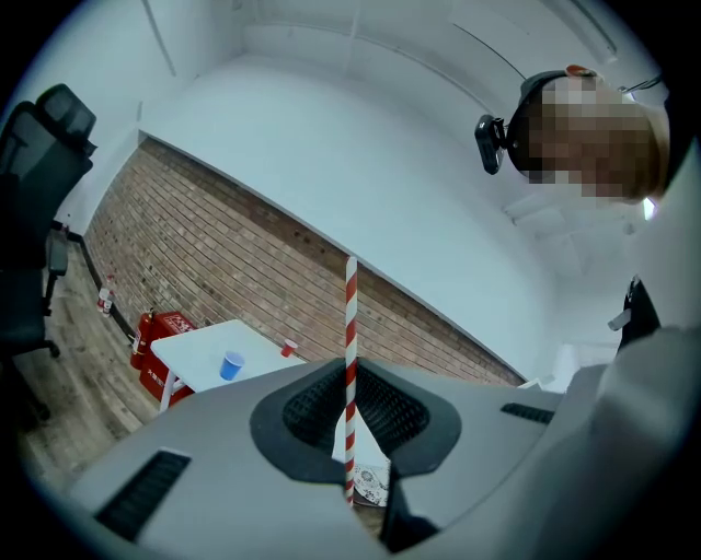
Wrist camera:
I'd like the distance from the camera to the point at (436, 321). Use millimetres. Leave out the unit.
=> 1190
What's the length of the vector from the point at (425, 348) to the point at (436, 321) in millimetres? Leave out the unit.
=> 228
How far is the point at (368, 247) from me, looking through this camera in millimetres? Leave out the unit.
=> 964
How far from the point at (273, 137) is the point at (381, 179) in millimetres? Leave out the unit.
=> 835
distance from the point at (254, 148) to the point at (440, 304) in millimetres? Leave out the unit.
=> 1669
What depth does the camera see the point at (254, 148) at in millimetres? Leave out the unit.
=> 860
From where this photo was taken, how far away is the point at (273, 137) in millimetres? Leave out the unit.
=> 894
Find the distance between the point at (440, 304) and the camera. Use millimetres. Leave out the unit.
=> 1048
